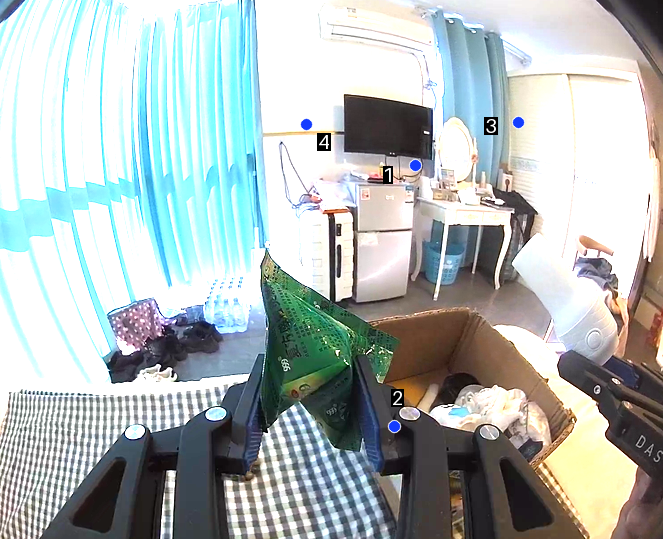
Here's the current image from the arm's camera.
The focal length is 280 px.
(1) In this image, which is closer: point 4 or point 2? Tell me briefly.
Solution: Point 2, I think.
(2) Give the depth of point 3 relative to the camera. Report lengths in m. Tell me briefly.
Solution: 1.85 meters.
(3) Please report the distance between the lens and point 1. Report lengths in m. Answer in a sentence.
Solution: The depth is 1.97 meters.
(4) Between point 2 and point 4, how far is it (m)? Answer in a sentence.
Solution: That's roughly 1.95 meters.
